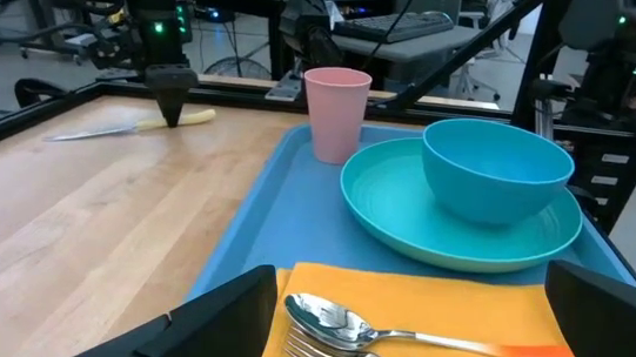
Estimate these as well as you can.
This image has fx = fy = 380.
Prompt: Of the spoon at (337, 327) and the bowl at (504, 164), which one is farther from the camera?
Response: The bowl.

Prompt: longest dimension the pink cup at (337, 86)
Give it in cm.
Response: Roughly 12.8 centimeters.

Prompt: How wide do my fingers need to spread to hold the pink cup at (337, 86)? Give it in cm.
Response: Roughly 6.8 centimeters.

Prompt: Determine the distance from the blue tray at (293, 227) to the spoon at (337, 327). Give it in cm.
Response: Roughly 15.0 centimeters.

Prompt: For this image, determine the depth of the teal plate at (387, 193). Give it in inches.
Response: Roughly 17.5 inches.

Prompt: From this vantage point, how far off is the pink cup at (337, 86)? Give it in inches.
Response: Roughly 17.3 inches.

